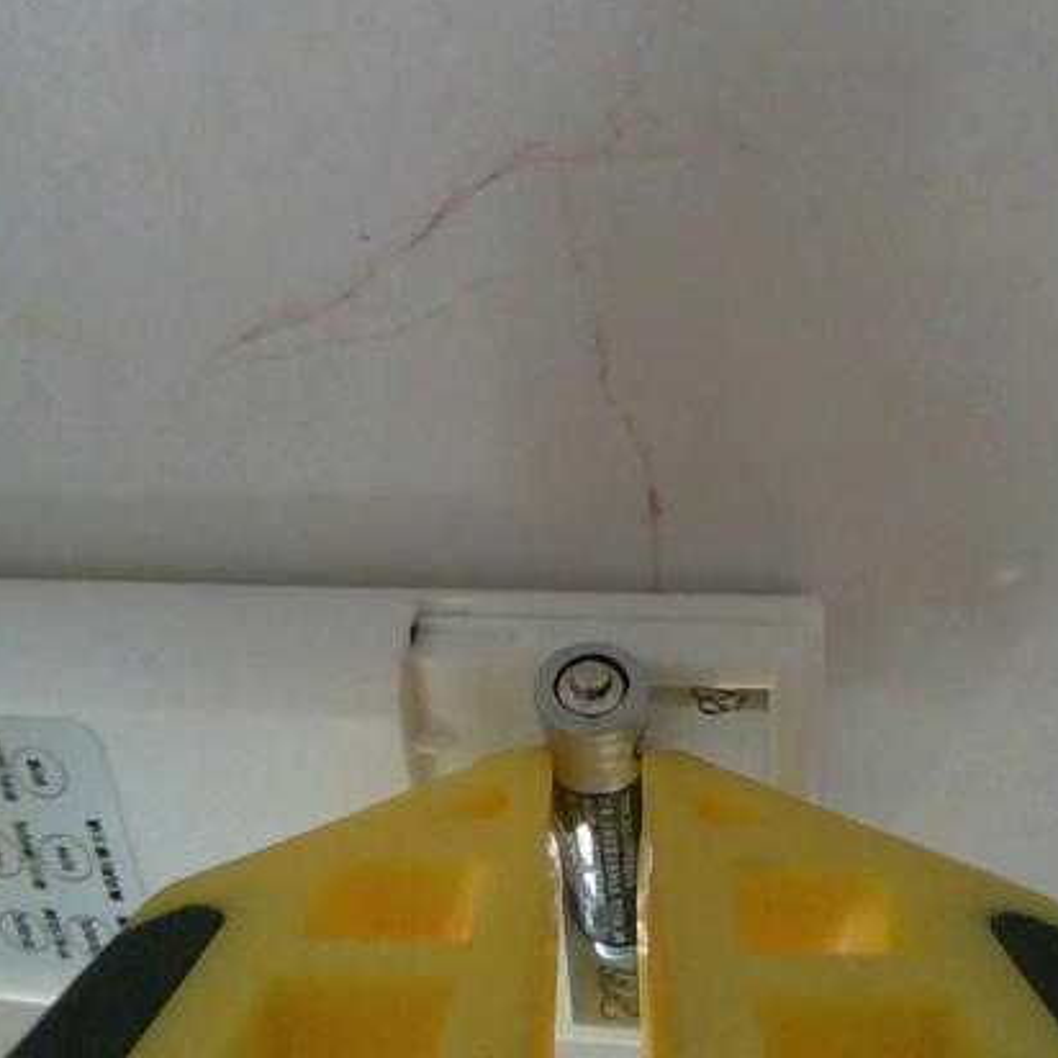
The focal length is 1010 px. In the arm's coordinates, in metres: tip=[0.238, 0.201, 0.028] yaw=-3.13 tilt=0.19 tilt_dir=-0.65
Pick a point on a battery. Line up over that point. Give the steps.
Battery: pixel (597, 712)
Where the gripper would land: (605, 802)
Gap right in the image ≈ -0.001 m
Gap up in the image ≈ 0.011 m
Image right, in the arm's axes = (cos(yaw), sin(yaw)) = (cos(-3.13), sin(-3.13)) = (-1.000, -0.012)
Image up, in the arm's axes = (-sin(yaw), cos(yaw)) = (0.012, -1.000)
Move = gap right * image right + gap up * image up = -0.001 * (-1.000, -0.012) + 0.011 * (0.012, -1.000) = (0.001, -0.011) m
New position = tip + move = (0.238, 0.201) + (0.001, -0.011) = (0.239, 0.190) m
Length of the move = sqrt(0.001^2 + (-0.011)^2) = 0.011 m
Lined up before the move (within 0.02 m)? 0.011 < 0.02, so yes
